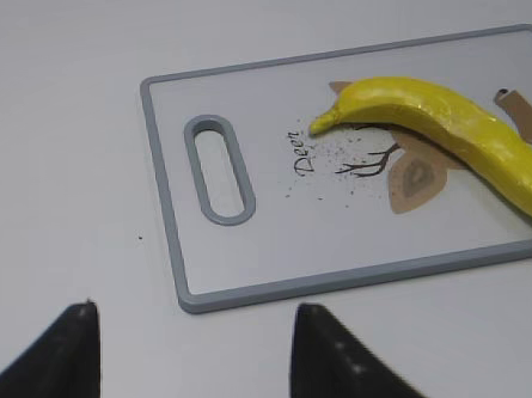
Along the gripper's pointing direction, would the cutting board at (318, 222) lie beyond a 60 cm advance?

no

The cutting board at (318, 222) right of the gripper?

yes

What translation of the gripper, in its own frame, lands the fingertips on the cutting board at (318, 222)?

right by 8.8 cm / down by 8.9 cm / forward by 27.2 cm

